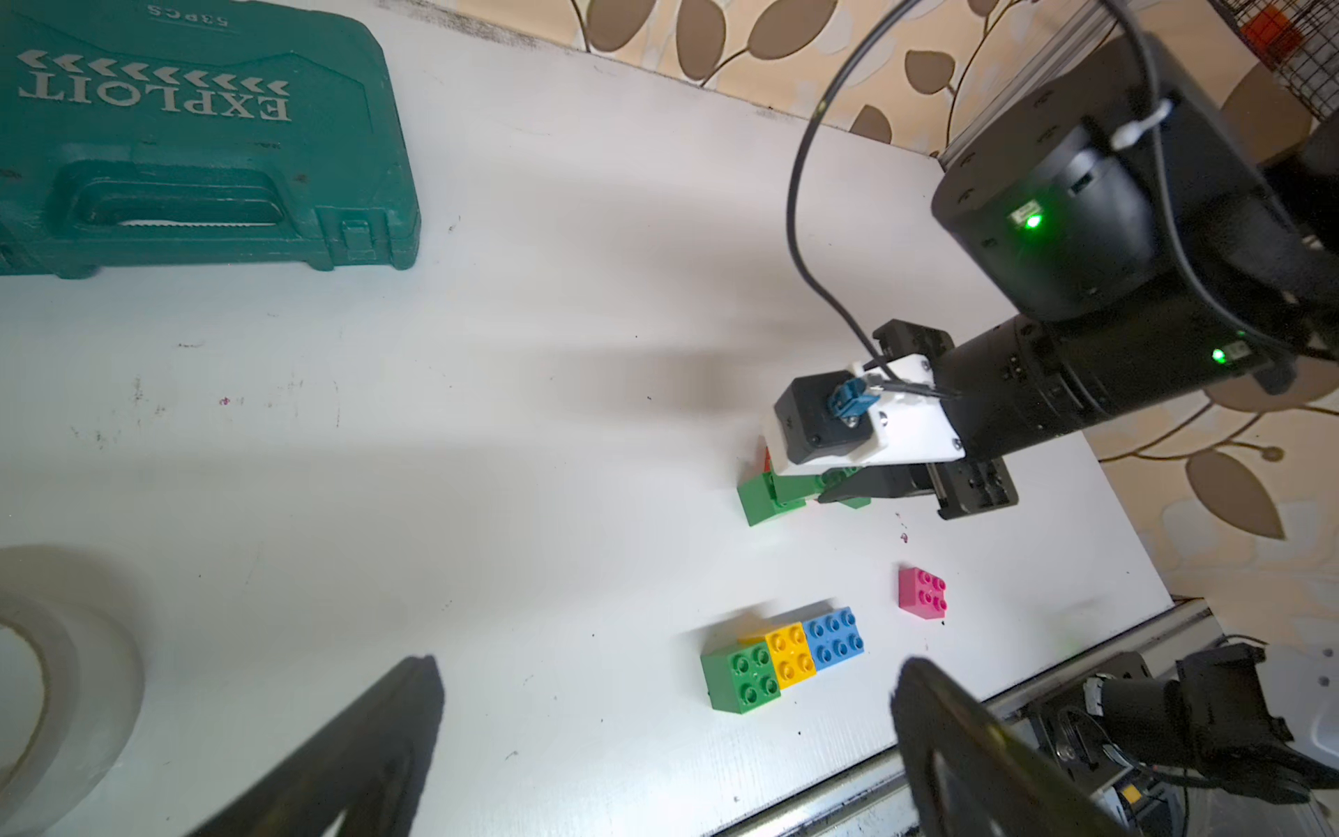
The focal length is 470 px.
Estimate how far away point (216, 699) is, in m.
0.225
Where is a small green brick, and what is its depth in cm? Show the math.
Position in the image: (741, 675)
Edges: (707, 689), (773, 668)
Apparent size = √((773 − 707)² + (689 − 668)²) = 69 px
Actual size ≈ 4.5 cm
Depth = focal length × actual size / apparent size = 470 × 4.5 / 69 = 30.7 cm
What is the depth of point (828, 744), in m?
0.329
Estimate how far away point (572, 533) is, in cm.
31.9
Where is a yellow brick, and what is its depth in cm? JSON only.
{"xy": [788, 643], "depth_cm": 30.4}
